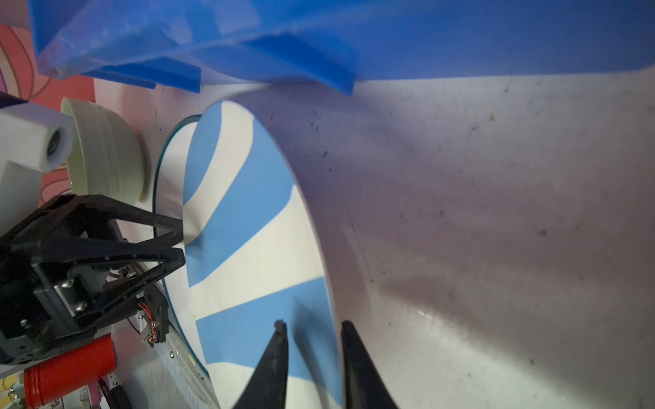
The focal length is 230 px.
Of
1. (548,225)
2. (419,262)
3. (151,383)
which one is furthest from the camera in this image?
(151,383)

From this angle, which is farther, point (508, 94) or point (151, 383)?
point (151, 383)

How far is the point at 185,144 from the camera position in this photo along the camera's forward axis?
0.18 meters

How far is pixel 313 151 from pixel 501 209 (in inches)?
3.77

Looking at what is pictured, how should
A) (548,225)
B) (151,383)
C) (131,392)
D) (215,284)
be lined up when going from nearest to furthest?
(548,225), (215,284), (151,383), (131,392)

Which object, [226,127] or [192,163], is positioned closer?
[226,127]

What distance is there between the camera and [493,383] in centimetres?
9.9

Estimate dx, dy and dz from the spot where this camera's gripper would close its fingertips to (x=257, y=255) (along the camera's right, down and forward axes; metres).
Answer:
(-0.029, -0.025, 0.027)

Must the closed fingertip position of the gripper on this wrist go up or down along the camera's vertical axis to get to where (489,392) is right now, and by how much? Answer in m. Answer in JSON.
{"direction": "down", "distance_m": 0.027}

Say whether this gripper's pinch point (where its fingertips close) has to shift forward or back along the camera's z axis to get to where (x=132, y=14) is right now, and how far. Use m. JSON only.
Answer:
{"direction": "back", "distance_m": 0.040}

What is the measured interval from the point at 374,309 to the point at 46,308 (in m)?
0.21

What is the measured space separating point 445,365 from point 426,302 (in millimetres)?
29

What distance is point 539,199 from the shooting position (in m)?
0.08

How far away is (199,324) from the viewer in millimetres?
196

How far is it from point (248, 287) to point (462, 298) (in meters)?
0.11

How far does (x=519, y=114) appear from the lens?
0.08 metres

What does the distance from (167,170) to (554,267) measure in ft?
0.83

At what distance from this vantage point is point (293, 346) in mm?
101

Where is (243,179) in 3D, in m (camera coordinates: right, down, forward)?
(-0.038, -0.012, 0.122)

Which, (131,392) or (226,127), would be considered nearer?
(226,127)

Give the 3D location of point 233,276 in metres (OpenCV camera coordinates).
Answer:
(-0.052, 0.044, 0.146)

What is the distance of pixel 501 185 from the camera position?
8.8 cm

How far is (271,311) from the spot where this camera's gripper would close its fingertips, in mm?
31

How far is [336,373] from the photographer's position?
79mm

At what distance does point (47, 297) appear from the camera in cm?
14.6

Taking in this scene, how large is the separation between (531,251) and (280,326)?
98 millimetres

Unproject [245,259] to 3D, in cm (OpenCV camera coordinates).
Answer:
(-4.0, 3.0, 13.2)
